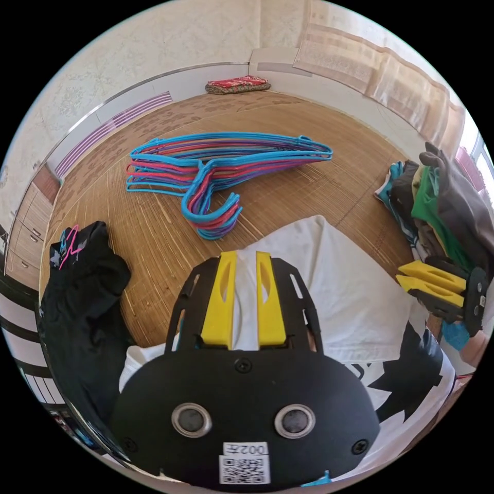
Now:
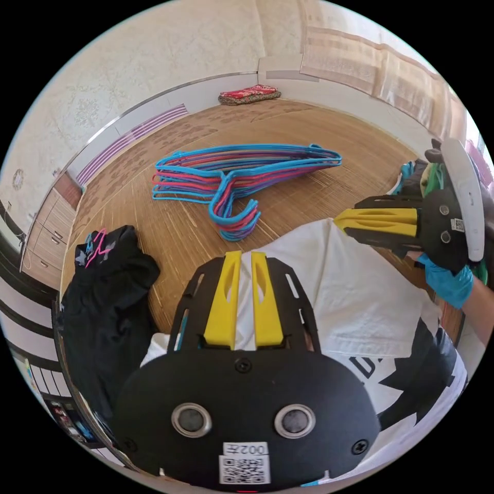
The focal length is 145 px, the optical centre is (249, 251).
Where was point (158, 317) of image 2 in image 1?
[132, 326]
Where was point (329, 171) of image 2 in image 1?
[317, 165]
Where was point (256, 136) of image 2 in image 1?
[241, 125]
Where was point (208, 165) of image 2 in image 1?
[186, 154]
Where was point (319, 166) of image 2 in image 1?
[308, 160]
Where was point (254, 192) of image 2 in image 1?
[235, 185]
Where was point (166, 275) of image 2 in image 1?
[137, 279]
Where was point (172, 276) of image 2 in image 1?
[143, 279]
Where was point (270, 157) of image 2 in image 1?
[255, 147]
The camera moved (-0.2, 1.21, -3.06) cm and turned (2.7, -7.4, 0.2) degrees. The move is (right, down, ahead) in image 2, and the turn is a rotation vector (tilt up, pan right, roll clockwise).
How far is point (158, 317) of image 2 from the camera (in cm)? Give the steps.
Match in image 1: (132, 326)
Lens distortion: too large to triangulate
Estimated depth ≈ 22.3 cm
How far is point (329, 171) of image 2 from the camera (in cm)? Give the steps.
Match in image 1: (317, 165)
Lens distortion: too large to triangulate
Estimated depth ≈ 35.6 cm
